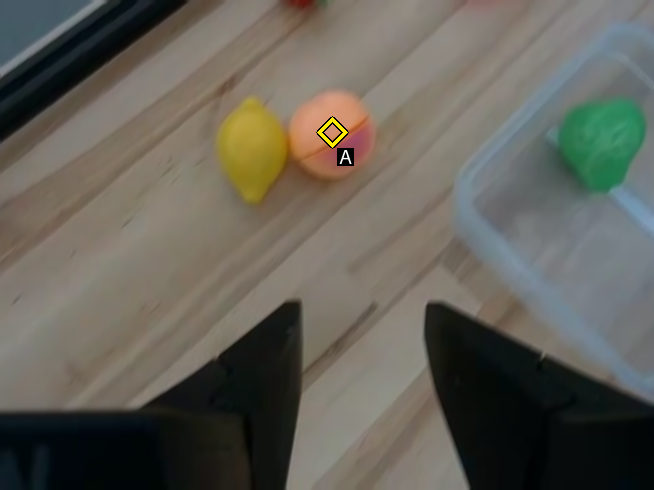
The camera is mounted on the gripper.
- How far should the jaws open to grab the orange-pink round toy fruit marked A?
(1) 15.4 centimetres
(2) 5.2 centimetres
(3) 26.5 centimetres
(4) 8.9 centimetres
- (2)
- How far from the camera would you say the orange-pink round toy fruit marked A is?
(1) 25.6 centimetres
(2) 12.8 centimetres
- (1)
